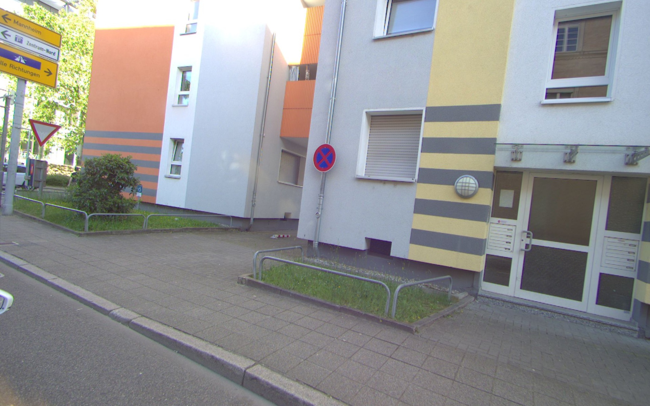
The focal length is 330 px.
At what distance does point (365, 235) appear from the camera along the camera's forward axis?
6799 mm

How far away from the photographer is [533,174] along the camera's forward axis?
5.75 metres

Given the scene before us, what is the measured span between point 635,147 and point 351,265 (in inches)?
189

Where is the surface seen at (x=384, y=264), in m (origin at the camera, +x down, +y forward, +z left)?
(1.02, 6.74, -1.18)

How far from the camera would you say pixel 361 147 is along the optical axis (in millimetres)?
6898

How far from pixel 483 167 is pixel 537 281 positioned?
6.72 ft

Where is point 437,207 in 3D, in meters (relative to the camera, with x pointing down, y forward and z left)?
(-0.07, 6.09, -2.03)

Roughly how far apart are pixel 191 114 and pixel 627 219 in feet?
43.6

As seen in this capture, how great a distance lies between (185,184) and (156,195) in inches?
62.3

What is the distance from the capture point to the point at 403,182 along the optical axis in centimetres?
640

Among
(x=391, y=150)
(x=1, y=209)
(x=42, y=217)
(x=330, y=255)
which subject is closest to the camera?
(x=391, y=150)

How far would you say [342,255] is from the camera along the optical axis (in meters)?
7.21

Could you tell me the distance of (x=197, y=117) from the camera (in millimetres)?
12940

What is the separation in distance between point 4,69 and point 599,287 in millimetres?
14309

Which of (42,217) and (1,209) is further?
(1,209)

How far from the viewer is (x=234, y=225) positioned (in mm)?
12262

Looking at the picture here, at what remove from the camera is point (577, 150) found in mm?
5116

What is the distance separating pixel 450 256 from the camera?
5956mm

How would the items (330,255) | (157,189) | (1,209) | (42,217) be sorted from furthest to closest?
(157,189)
(1,209)
(42,217)
(330,255)

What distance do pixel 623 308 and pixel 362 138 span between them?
5101mm

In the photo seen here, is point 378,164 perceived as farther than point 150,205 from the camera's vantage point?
No

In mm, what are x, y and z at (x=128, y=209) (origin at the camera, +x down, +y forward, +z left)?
(-59, 9689, 5757)

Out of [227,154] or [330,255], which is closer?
[330,255]
